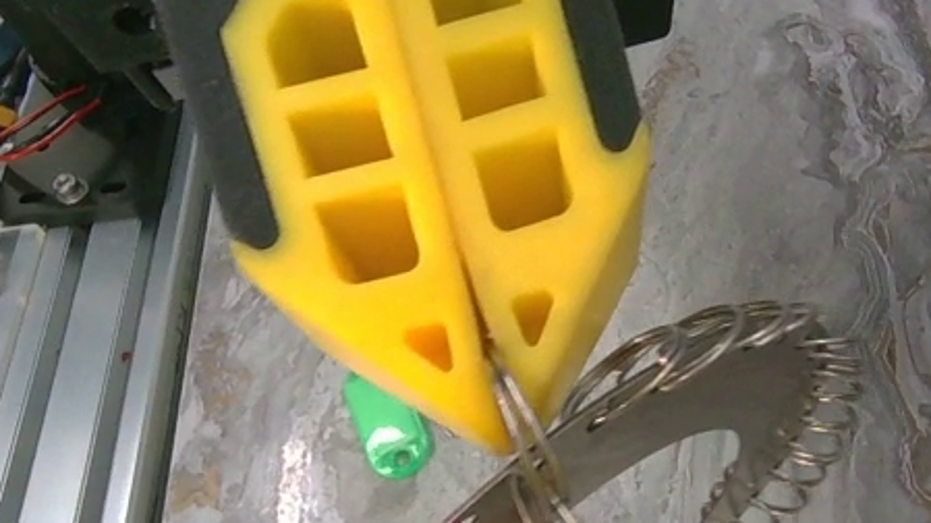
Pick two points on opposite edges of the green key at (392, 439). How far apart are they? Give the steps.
Real span ≈ 3.4 cm
Endpoints: (348, 410), (426, 462)
Span in pixels = √((426 − 348)² + (462 − 410)²) = 94 px
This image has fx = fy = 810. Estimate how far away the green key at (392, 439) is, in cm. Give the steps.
Distance from the camera = focal length × real span ÷ span in pixels = 810 × 3.4 ÷ 94 = 29.3 cm
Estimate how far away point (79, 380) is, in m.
0.307
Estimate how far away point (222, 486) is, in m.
0.279
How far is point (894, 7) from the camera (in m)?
0.390
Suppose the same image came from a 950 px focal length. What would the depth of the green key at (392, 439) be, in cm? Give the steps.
Distance from the camera = focal length × real span ÷ span in pixels = 950 × 3.4 ÷ 94 = 34.4 cm
